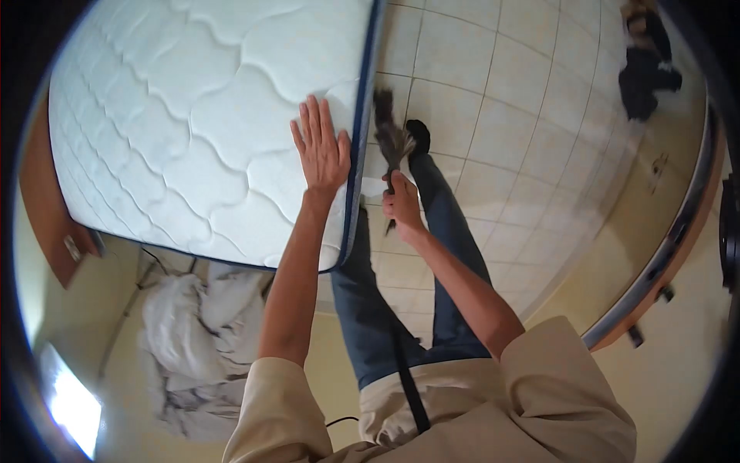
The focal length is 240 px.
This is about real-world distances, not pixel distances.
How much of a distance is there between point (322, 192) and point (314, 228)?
74 mm

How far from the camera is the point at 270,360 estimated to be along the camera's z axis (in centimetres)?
22.0

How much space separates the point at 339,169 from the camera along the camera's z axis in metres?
0.407

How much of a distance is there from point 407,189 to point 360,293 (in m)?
0.320

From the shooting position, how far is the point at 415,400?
332 millimetres

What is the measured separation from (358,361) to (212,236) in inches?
20.79

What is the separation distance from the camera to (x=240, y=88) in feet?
1.127

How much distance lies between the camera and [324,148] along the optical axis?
38.9cm

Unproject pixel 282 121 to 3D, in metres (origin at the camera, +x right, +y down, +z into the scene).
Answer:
(-0.163, -0.202, 0.384)

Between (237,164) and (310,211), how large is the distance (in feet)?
0.750

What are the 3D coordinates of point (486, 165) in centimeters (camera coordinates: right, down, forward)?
(55.2, -31.5, 100.2)

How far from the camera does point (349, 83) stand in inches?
13.63

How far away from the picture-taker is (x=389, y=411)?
369 millimetres

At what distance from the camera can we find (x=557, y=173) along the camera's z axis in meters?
0.977

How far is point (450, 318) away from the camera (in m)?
0.434

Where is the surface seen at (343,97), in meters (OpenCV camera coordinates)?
(-0.048, -0.232, 0.361)

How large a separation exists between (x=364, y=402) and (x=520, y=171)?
1.194 m
